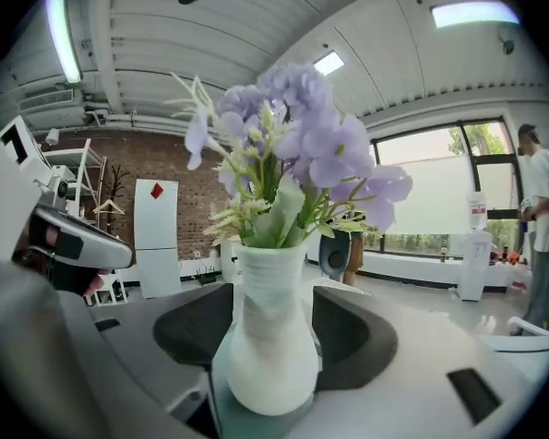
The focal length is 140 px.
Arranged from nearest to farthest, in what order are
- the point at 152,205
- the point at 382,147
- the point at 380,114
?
the point at 152,205
the point at 380,114
the point at 382,147

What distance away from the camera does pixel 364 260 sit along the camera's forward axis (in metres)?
2.14

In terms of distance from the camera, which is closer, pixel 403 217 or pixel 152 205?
pixel 152 205

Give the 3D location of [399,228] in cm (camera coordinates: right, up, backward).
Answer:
(208.9, -13.9, -186.1)

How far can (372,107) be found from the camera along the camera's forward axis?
1622 mm

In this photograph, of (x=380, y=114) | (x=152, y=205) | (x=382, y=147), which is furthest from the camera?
(x=382, y=147)

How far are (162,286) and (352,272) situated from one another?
87.56 inches

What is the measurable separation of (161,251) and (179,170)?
133.3cm

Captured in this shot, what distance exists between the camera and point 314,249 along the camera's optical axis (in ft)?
9.70

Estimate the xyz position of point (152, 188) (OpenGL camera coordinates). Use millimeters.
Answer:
(-1405, 362, -1289)

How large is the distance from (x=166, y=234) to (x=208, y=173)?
4.255ft

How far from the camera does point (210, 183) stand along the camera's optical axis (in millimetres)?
2273

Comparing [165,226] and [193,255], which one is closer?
[165,226]

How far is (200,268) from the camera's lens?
2130 mm

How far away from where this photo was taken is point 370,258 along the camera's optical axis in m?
2.05

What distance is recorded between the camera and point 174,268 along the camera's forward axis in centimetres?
146.7

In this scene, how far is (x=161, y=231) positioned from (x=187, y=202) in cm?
80.8

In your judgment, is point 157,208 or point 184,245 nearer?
point 157,208

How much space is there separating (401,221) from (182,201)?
360.6 centimetres

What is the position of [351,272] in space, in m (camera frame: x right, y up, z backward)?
(0.786, -0.543, -1.273)

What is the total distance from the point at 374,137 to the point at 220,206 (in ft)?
10.16

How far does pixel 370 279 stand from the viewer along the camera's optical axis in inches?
75.51

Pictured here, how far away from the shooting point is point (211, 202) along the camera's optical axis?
7.507 ft
